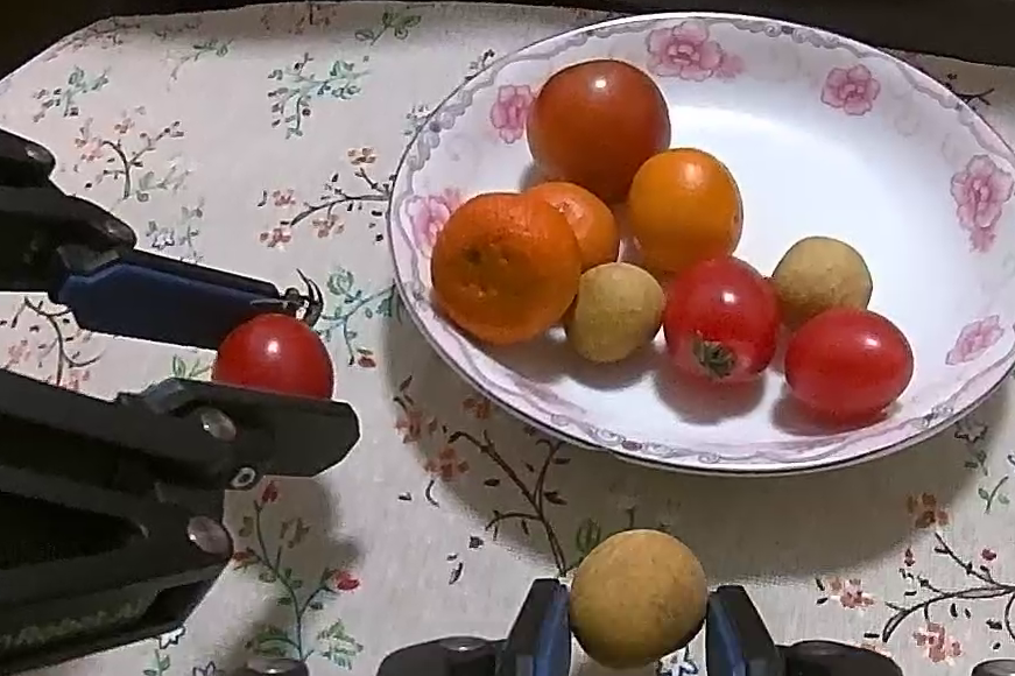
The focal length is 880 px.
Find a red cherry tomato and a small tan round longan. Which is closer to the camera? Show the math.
Red cherry tomato: at (719, 307), depth ≈ 20.1 cm
Small tan round longan: at (641, 591), depth ≈ 14.0 cm
Comparison: 14.0 < 20.1
Answer: small tan round longan
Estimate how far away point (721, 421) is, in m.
0.208
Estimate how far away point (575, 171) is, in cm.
23.5
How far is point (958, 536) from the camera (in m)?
0.200
